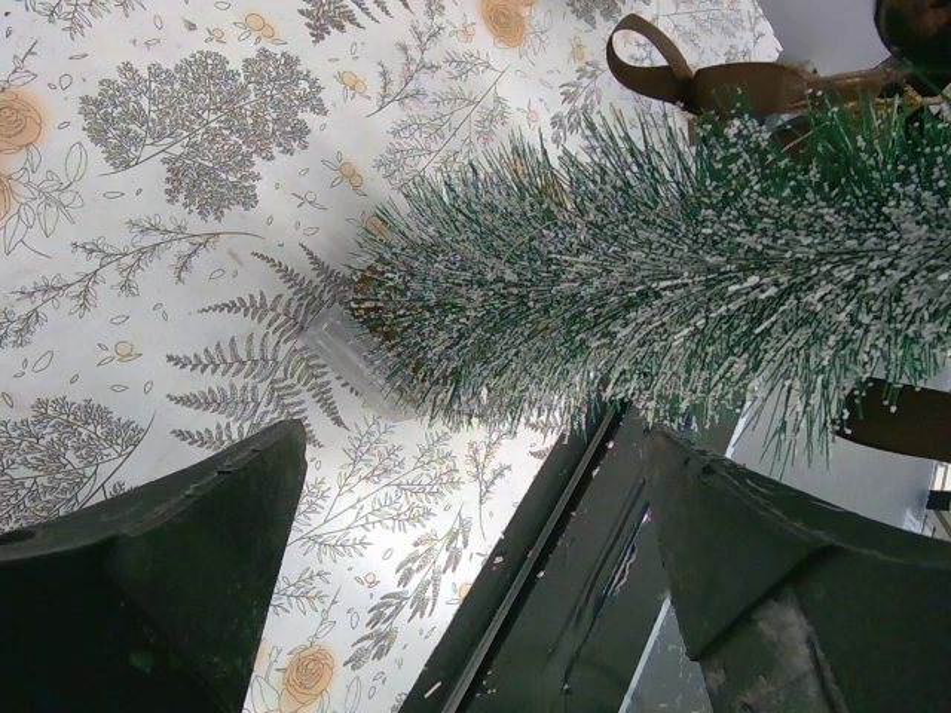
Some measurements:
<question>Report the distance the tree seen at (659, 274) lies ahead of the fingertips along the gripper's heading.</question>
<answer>53 mm</answer>
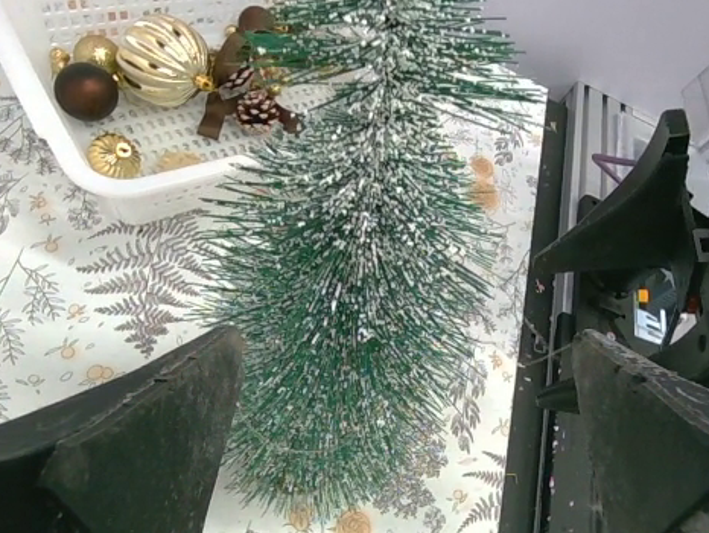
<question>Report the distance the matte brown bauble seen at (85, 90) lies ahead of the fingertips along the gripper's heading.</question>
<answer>333 mm</answer>
